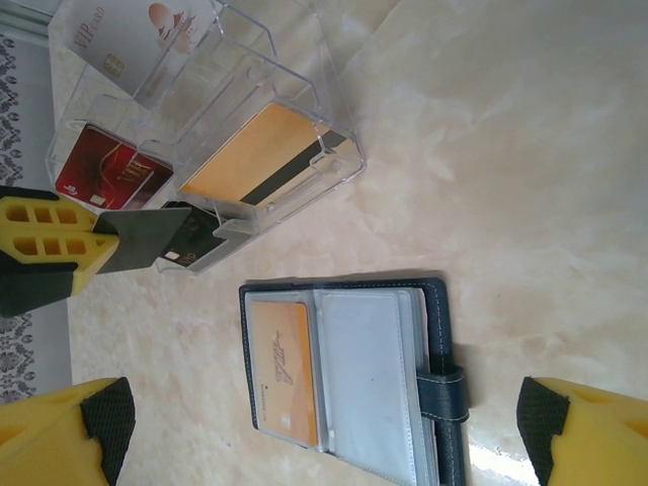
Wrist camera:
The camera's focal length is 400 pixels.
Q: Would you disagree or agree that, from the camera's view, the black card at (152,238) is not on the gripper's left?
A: Disagree.
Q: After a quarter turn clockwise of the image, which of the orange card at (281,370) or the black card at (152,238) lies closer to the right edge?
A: The black card.
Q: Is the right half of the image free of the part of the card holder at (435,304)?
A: No.
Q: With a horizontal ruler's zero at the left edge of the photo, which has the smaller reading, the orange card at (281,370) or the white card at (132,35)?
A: The white card.
